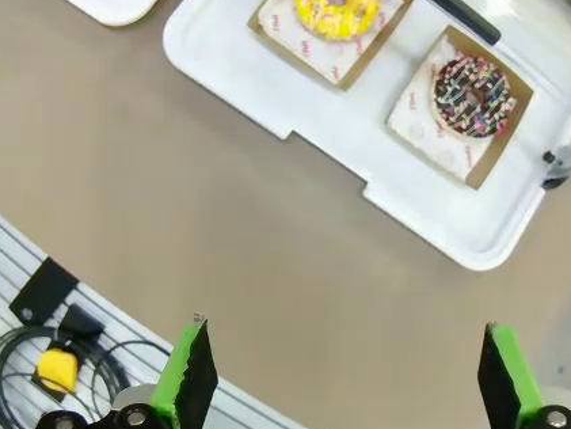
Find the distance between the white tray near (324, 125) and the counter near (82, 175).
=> roughly 27.8cm
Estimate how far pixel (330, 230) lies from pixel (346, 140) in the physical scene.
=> 10.0cm or so.
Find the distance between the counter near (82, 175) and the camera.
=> Somewhere near 52.5cm.
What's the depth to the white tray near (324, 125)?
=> Maybe 52.9cm.
